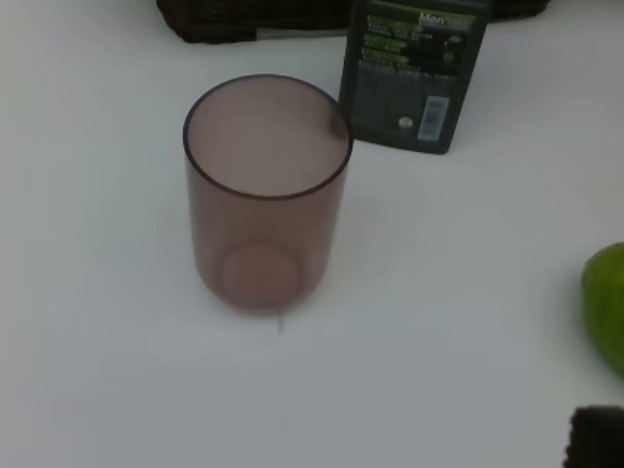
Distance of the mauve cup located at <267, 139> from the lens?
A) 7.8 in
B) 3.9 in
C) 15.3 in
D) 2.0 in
C
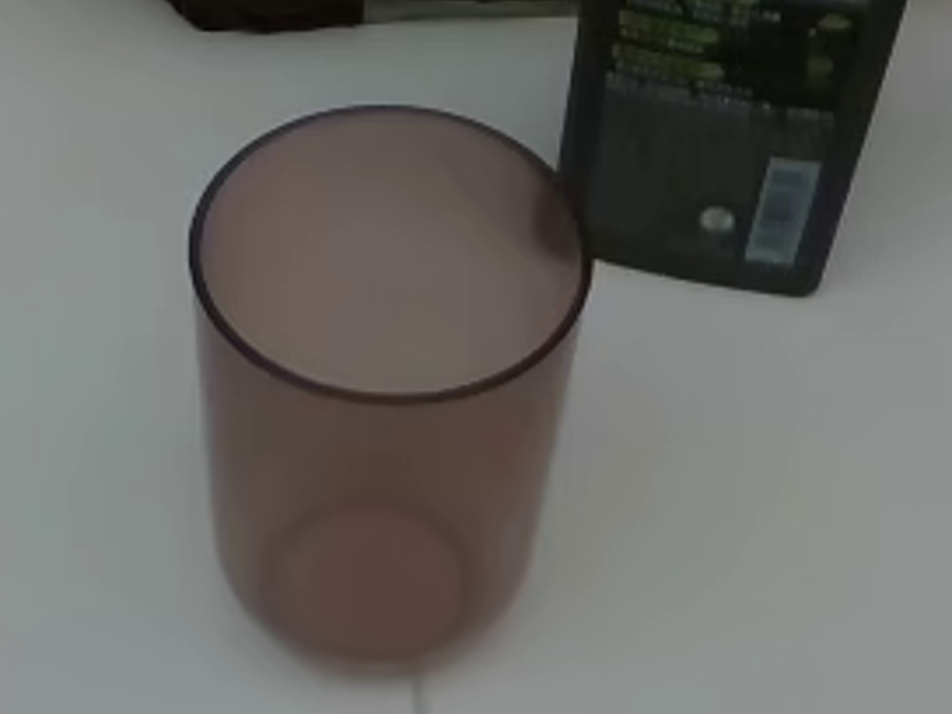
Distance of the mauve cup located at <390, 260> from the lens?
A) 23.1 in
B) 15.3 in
B
